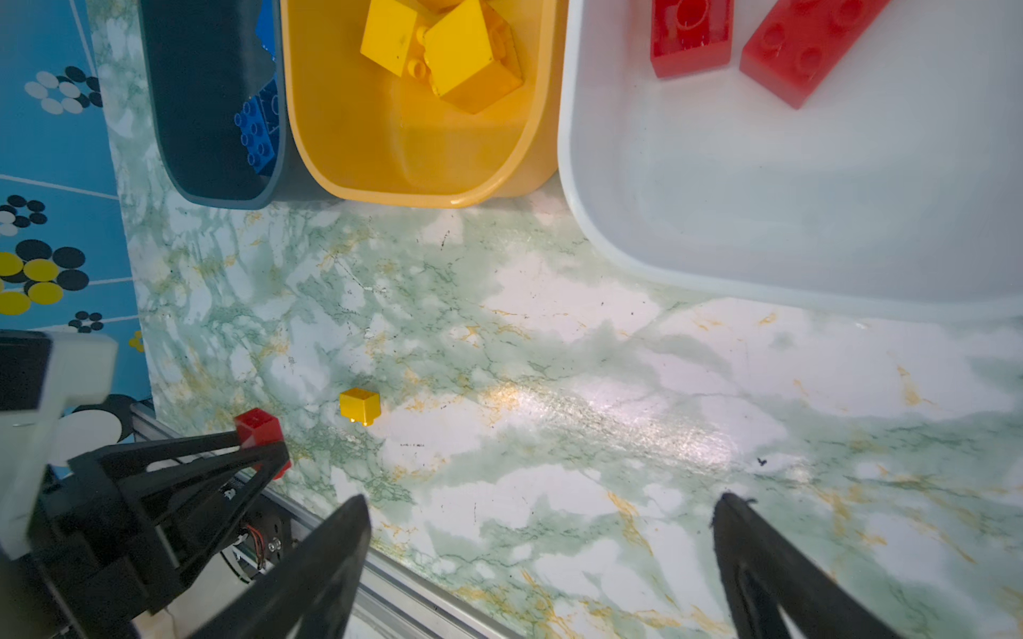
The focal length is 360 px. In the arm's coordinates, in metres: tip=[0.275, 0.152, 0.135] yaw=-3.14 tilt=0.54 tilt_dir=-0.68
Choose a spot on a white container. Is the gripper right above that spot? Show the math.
White container: pixel (850, 205)
Going straight down, the gripper lands at: (626, 375)
Error right in the image: about 0.092 m
Error up in the image: about 0.085 m
Image right, in the arm's axes = (cos(yaw), sin(yaw)) = (cos(-3.14), sin(-3.14)) = (-1.000, -0.002)
Image up, in the arm's axes = (-sin(yaw), cos(yaw)) = (0.002, -1.000)
Move = error right * image right + error up * image up = 0.092 * (-1.000, -0.002) + 0.085 * (0.002, -1.000) = (-0.092, -0.085) m
Target = tip + move = (0.275, 0.152) + (-0.092, -0.085) = (0.183, 0.067) m
Distance to move = sqrt((-0.092)^2 + (-0.085)^2) = 0.125 m
Lined up (within 0.02 m)? 0.125 >= 0.02, so no
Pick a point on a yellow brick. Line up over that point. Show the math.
Yellow brick: pixel (470, 47)
Going straight down, the gripper lands at: (626, 375)
Error right in the image: about -0.076 m
Error up in the image: about 0.163 m
Image right, in the arm's axes = (cos(yaw), sin(yaw)) = (cos(-3.14), sin(-3.14)) = (-1.000, -0.002)
Image up, in the arm's axes = (-sin(yaw), cos(yaw)) = (0.002, -1.000)
Move = error right * image right + error up * image up = -0.076 * (-1.000, -0.002) + 0.163 * (0.002, -1.000) = (0.076, -0.163) m
Target = tip + move = (0.275, 0.152) + (0.076, -0.163) = (0.351, -0.011) m
Distance to move = sqrt(0.076^2 + (-0.163)^2) = 0.180 m
Lined up already (within 0.02 m)? 0.180 >= 0.02, so no
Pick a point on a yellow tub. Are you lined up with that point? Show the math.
Yellow tub: pixel (389, 147)
Going straight down, the gripper lands at: (626, 375)
Error right in the image: about -0.166 m
Error up in the image: about 0.135 m
Image right, in the arm's axes = (cos(yaw), sin(yaw)) = (cos(-3.14), sin(-3.14)) = (-1.000, -0.002)
Image up, in the arm's axes = (-sin(yaw), cos(yaw)) = (0.002, -1.000)
Move = error right * image right + error up * image up = -0.166 * (-1.000, -0.002) + 0.135 * (0.002, -1.000) = (0.166, -0.135) m
Target = tip + move = (0.275, 0.152) + (0.166, -0.135) = (0.441, 0.017) m
Distance to move = sqrt(0.166^2 + (-0.135)^2) = 0.214 m
Lined up (within 0.02 m)? 0.214 >= 0.02, so no
